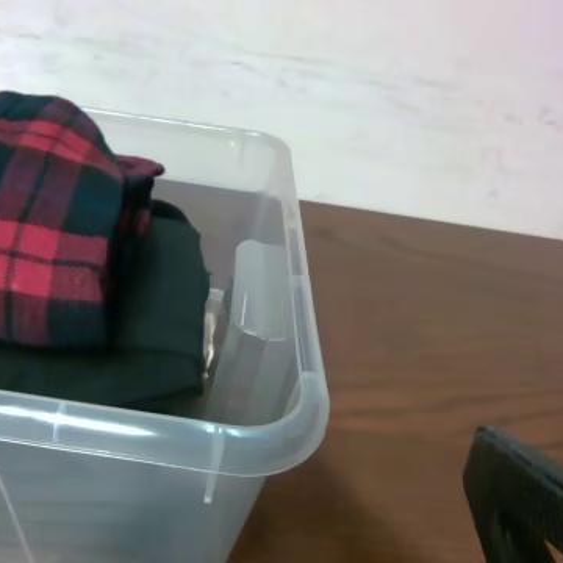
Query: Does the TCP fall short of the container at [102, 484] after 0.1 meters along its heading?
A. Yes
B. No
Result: B
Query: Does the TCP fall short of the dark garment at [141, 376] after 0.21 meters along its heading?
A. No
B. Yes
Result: A
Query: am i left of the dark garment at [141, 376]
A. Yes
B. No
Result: B
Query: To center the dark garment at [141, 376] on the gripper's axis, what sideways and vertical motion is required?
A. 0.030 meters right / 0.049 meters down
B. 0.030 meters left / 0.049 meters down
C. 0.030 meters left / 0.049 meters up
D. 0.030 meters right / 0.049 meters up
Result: B
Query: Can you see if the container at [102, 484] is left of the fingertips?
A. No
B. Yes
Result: B
